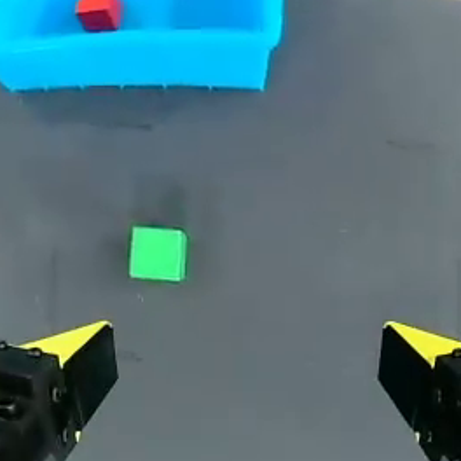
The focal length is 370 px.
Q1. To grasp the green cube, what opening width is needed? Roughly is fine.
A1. 0.03 m.

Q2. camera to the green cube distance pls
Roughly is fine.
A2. 0.21 m.

